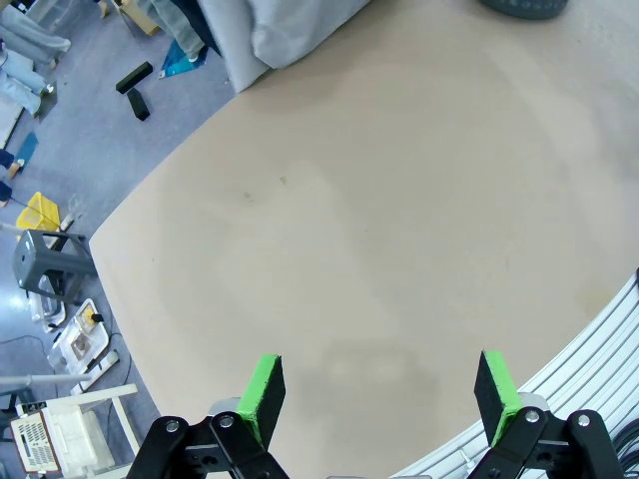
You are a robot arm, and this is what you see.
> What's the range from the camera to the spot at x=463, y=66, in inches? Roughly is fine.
18 in.
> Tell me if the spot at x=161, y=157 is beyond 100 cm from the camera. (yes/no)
yes
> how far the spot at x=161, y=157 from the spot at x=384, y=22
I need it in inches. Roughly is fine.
Somewhere around 60 in.
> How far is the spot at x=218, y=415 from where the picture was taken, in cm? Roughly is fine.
Its depth is about 10 cm.
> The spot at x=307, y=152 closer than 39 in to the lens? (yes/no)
yes
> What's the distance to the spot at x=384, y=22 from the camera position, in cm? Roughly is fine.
I'd say 50 cm.
